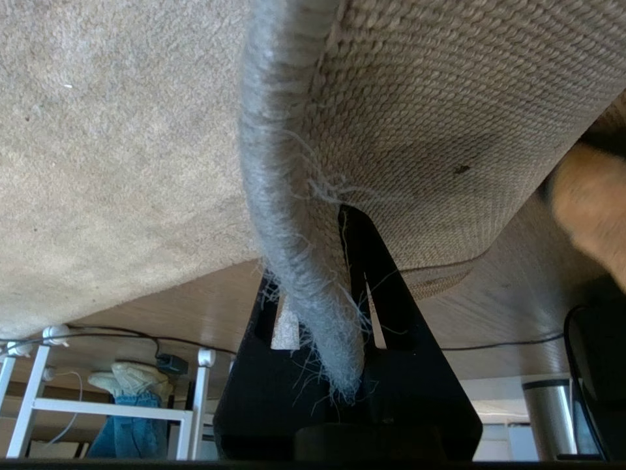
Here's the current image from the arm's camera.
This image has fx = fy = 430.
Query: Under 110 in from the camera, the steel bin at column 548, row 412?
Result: yes
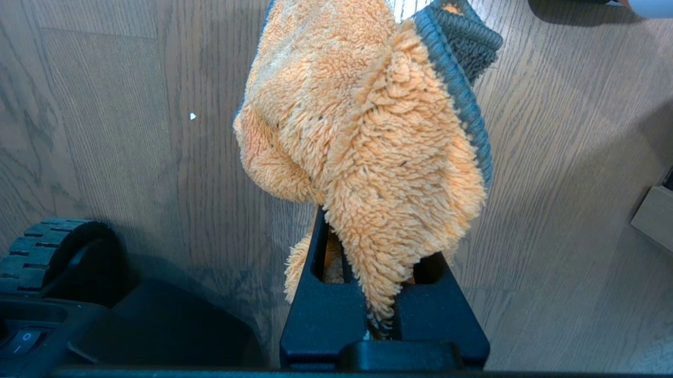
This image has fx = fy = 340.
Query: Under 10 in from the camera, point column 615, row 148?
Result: no
